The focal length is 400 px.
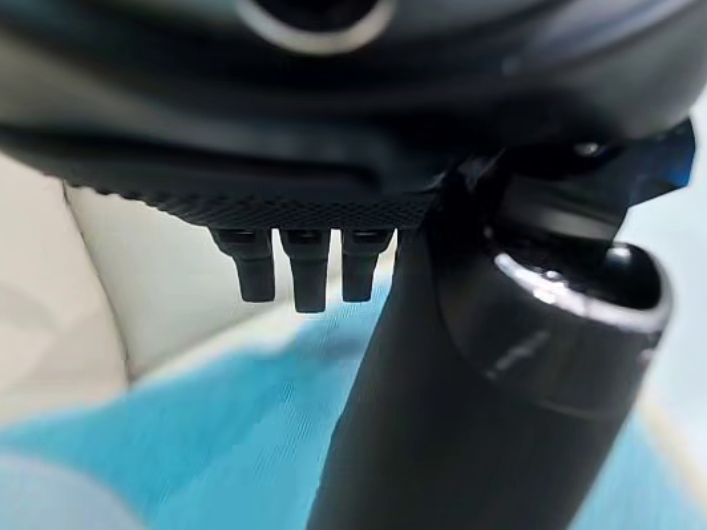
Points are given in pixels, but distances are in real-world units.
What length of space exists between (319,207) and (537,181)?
0.119 ft

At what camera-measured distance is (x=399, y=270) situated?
2.83 inches

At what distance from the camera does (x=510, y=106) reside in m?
0.051

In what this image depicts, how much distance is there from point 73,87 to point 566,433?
8.4cm

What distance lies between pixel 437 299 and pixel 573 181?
0.027 meters

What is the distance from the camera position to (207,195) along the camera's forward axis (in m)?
0.069

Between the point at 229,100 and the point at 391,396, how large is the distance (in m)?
0.054

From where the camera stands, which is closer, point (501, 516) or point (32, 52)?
point (32, 52)

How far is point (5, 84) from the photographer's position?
0.051 metres

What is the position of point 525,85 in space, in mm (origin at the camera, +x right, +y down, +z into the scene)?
(21, -22, 49)

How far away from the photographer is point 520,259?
0.204 feet

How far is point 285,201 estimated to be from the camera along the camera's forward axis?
0.071 m

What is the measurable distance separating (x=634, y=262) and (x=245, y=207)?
2.60 inches

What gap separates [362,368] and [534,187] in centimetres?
4.6

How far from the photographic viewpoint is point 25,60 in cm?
4.9

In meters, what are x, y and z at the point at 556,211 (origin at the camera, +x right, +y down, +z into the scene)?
(0.032, -0.008, 0.063)

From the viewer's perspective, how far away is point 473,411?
0.064 meters

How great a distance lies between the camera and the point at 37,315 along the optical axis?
29.0cm

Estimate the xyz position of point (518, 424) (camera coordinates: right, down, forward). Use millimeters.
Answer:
(26, 25, 62)

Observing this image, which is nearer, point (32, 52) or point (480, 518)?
point (32, 52)
